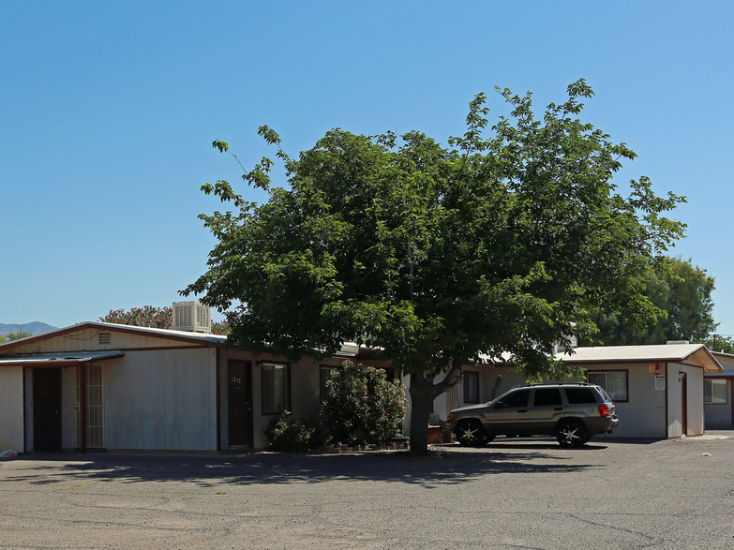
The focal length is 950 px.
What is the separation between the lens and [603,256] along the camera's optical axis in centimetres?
2104

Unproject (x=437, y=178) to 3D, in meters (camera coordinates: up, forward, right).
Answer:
(2.22, 21.74, 1.62)

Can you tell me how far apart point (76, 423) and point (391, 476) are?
1092cm

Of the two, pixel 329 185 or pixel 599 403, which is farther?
pixel 599 403

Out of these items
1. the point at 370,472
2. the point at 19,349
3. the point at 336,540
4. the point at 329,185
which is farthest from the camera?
the point at 19,349

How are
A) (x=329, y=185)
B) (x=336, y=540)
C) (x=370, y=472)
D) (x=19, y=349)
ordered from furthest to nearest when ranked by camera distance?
(x=19, y=349), (x=329, y=185), (x=370, y=472), (x=336, y=540)

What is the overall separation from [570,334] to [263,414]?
8.11 m

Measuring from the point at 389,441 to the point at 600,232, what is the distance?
9067 mm

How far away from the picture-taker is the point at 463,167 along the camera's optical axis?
21640mm

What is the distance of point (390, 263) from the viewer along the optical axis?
19778mm

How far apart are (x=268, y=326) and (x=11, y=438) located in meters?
8.12

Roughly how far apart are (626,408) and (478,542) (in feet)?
80.5

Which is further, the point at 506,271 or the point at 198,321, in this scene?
the point at 198,321

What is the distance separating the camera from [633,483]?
16.0m

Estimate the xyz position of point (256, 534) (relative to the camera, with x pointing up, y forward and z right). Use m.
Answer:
(-2.84, 10.34, -1.21)

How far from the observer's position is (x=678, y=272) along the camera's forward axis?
234ft

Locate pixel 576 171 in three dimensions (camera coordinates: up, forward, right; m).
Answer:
(2.32, 21.25, 4.71)

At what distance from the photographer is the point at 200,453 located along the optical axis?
2285 centimetres

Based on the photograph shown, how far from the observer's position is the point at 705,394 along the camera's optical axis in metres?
46.8

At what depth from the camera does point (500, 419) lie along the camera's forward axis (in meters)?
28.1

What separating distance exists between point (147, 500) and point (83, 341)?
1239 cm

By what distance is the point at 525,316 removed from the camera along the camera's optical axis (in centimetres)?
1921
